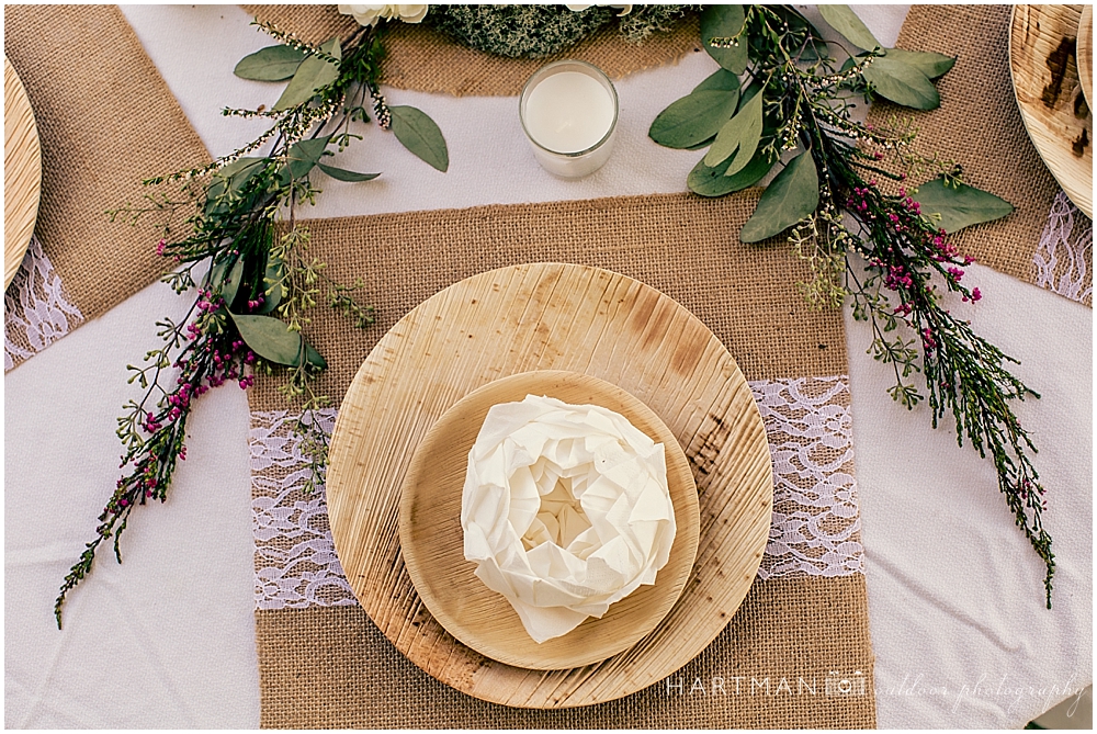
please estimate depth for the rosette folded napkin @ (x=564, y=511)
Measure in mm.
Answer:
roughly 546 millimeters
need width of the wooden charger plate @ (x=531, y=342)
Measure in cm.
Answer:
roughly 25.6 centimeters
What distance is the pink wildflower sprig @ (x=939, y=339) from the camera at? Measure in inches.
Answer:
roughly 23.9 inches
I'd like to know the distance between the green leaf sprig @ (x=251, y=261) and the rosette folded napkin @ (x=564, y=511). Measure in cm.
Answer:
roughly 25.7 centimeters
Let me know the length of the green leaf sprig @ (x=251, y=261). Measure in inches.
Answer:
roughly 16.5 inches
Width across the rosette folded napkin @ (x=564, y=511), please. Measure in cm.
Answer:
roughly 11.8 centimeters
